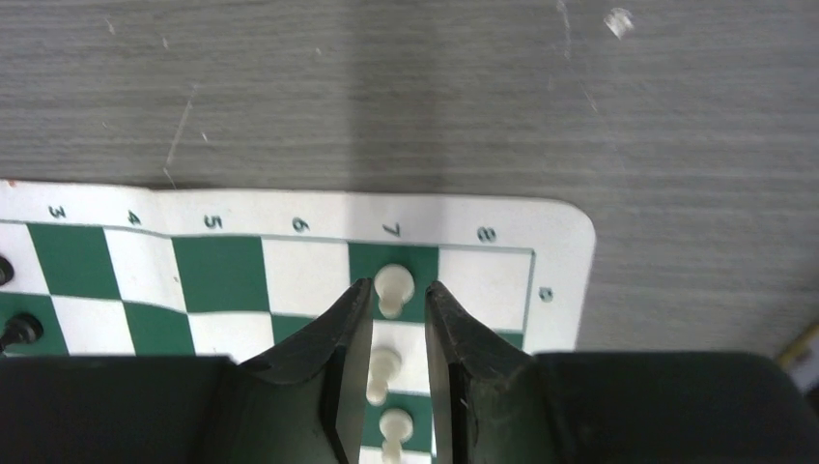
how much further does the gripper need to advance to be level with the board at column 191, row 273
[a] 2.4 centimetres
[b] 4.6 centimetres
[a]
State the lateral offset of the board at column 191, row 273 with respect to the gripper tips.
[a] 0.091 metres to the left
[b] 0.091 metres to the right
[a]
